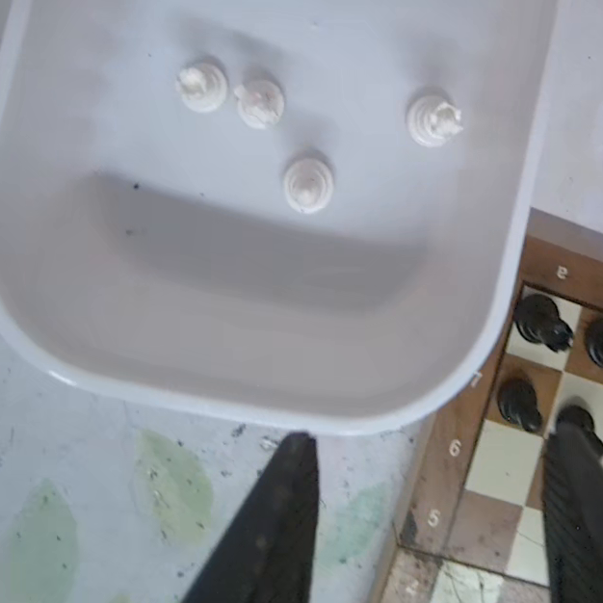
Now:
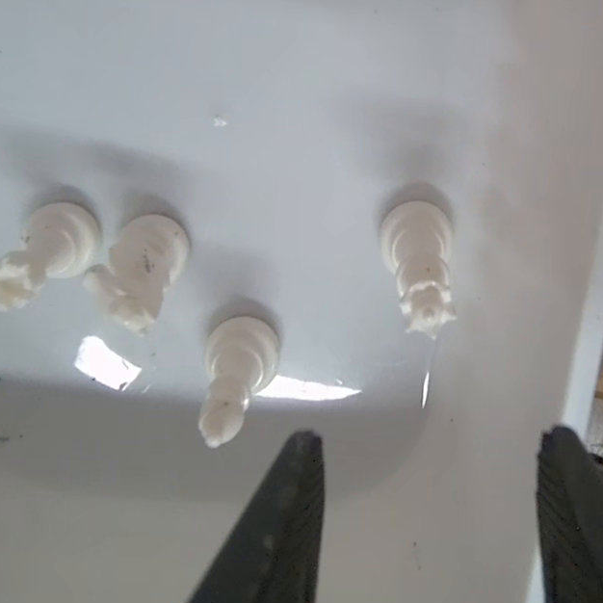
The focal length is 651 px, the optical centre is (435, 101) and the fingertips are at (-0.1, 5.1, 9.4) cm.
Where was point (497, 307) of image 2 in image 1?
[475, 179]
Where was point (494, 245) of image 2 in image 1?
[479, 133]
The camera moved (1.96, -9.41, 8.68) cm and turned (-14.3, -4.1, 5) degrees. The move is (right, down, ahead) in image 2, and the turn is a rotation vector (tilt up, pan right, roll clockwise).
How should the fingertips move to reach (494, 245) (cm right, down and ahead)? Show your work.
Match in image 1: (479, 133)
Lens distortion: small
Without the rotation = (479, 133) rotated by (14.3, 4.1, -5) degrees = (523, -38)
Shift in y = -38 − 245 = -283 px
Pixels from centre = -38 − 101 = -139 px
Depth = (focal length × move down − pixels from centre × move ahead) / shift = (651 × (-9.41) − (-139) × 8.68) / (-283) = (-6125.91 − (-1206.52)) / (-283) = -4919.39 / (-283) = 17.4 cm
Right of the camera ≈ 1.6 cm
Down from the camera ≈ 3.6 cm
From the fingertips = (right, down, depth) − fingertips = (1.6, 3.6, 17.4) − (-0.1, 5.1, 9.4) = (1.7, -1.5, 8.0) cm
Between the fingers? no
